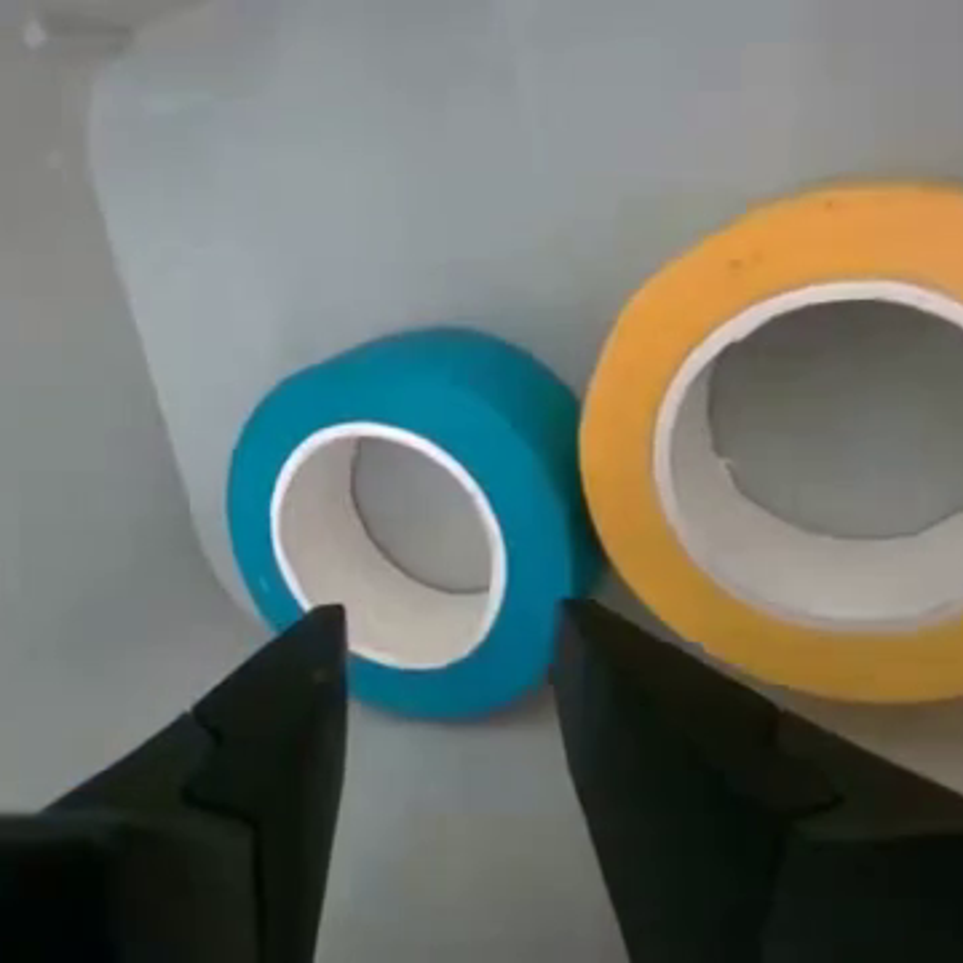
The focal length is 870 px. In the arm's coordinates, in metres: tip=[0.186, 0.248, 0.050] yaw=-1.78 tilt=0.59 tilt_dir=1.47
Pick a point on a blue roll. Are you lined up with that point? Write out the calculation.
Blue roll: at (442, 391)
Going straight down, the gripper lands at: (524, 561)
Gap right in the picture: about -0.014 m
Gap up in the picture: about 0.024 m
Picture right, in the arm's axes = (cos(yaw), sin(yaw)) = (cos(-1.78), sin(-1.78)) = (-0.208, -0.978)
Picture up, in the arm's axes = (-sin(yaw), cos(yaw)) = (0.978, -0.208)
Move = gap right * picture right + gap up * picture up = -0.014 * (-0.208, -0.978) + 0.024 * (0.978, -0.208) = (0.026, 0.009) m
Target = tip + move = (0.186, 0.248) + (0.026, 0.009) = (0.212, 0.257) m
Length of the move = sqrt(0.026^2 + 0.009^2) = 0.028 m
Lined up (within 0.02 m)? 0.028 >= 0.02, so no
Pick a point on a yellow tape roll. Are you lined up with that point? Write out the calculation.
Yellow tape roll: at (924, 616)
Going straight down, the gripper lands at: (524, 561)
Gap right in the picture: about 0.050 m
Gap up in the picture: about 0.005 m (measured in the arm's xy plane; from this camera angle, the point appears below the landing spot)
Picture right, in the arm's axes = (cos(yaw), sin(yaw)) = (cos(-1.78), sin(-1.78)) = (-0.208, -0.978)
Picture up, in the arm's axes = (-sin(yaw), cos(yaw)) = (0.978, -0.208)
Move = gap right * picture right + gap up * picture up = 0.050 * (-0.208, -0.978) + 0.005 * (0.978, -0.208) = (-0.006, -0.050) m
Target = tip + move = (0.186, 0.248) + (-0.006, -0.050) = (0.180, 0.198) m
Length of the move = sqrt((-0.006)^2 + (-0.050)^2) = 0.050 m
Lined up (within 0.02 m)? 0.050 >= 0.02, so no
